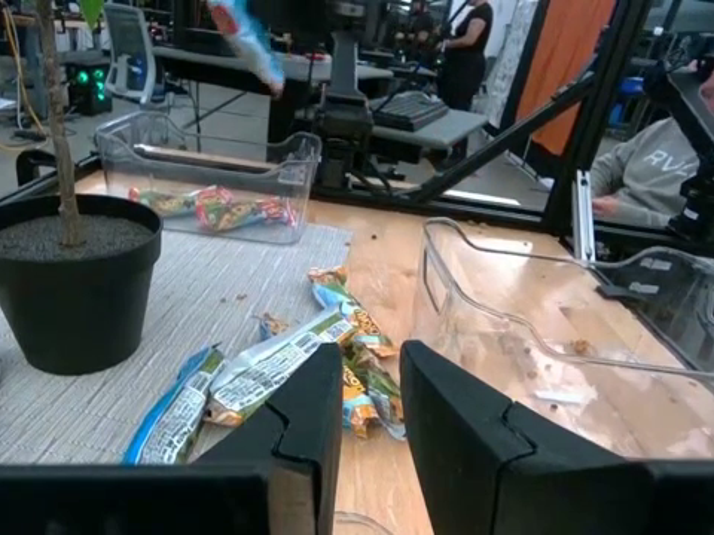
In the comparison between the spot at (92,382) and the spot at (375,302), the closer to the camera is the spot at (92,382).
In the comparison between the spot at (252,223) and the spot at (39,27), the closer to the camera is the spot at (39,27).
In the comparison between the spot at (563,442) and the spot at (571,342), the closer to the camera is the spot at (563,442).
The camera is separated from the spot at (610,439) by 36.6 cm.
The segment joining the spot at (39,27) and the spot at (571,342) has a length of 50.2 cm.
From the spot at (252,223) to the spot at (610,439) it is 41.3 cm.
